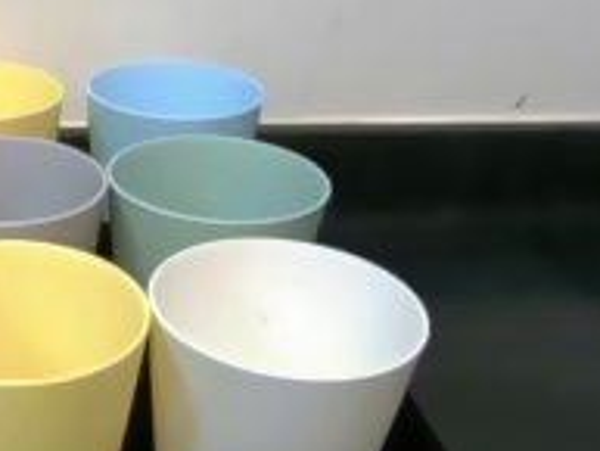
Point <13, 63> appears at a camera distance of 47.4 cm.
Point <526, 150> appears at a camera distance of 58.5 cm.
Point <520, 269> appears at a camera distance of 55.8 cm.
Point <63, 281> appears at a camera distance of 29.7 cm.
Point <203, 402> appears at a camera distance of 27.0 cm.
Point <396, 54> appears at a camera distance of 54.4 cm.
